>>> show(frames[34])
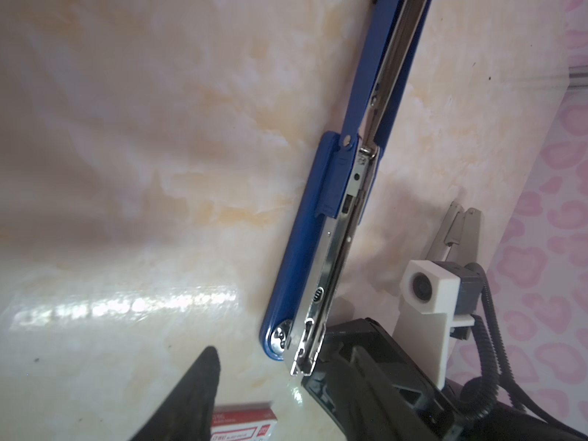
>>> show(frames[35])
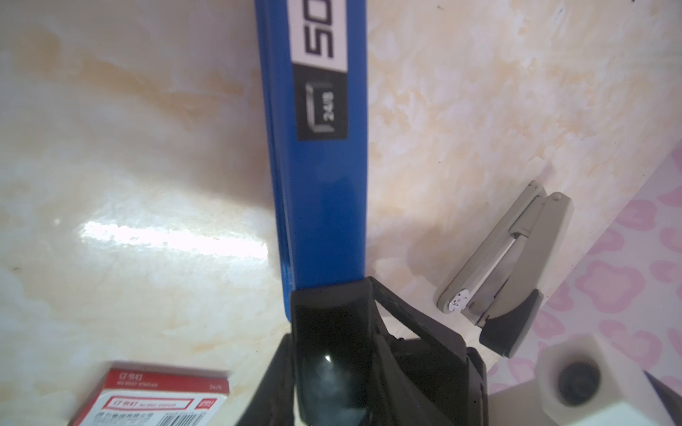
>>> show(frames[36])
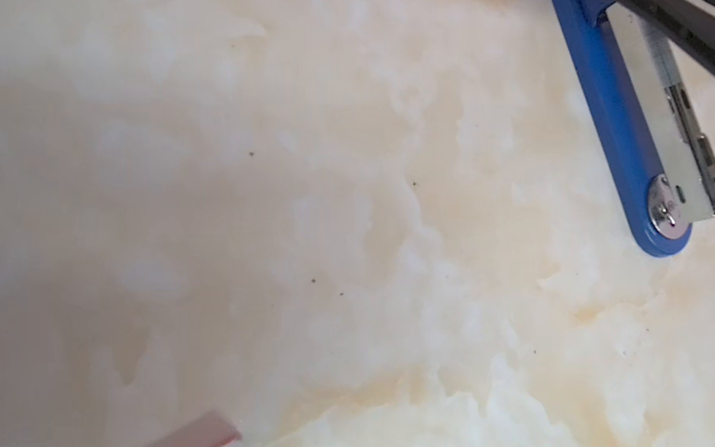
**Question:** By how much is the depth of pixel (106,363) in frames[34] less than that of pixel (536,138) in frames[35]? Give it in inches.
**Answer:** 3

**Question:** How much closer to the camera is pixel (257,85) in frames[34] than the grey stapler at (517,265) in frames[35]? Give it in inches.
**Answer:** 4

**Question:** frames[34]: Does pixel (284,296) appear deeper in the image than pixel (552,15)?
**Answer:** no

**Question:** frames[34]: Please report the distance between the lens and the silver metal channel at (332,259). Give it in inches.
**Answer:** 7

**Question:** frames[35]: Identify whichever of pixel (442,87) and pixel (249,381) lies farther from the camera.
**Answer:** pixel (249,381)

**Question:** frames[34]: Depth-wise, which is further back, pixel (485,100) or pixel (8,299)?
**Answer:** pixel (485,100)

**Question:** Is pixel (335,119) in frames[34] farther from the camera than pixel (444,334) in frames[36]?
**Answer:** no

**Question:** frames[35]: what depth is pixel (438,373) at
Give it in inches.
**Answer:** 6

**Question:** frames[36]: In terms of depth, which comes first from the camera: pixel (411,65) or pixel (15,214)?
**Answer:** pixel (15,214)

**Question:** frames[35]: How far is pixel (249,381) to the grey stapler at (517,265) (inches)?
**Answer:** 10

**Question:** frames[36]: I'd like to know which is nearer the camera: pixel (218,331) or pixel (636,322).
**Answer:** pixel (218,331)

